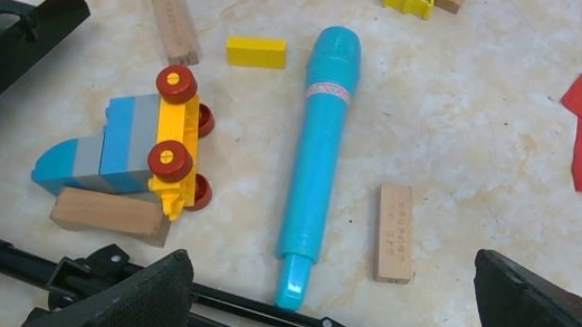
As seen in the photo, from the blue microphone the gripper is off to the right.
Looking at the image, the colourful toy vehicle is positioned relative to the wooden block at pixel (394, 231) in this vertical direction: up.
In order to be centred horizontally, the colourful toy vehicle would have to be shifted to the right.
The horizontal direction the wooden block at pixel (394, 231) must move in the image to reach the colourful toy vehicle is left.
Toward the wooden block at pixel (394, 231), the blue microphone must move in the image in this vertical direction: down.
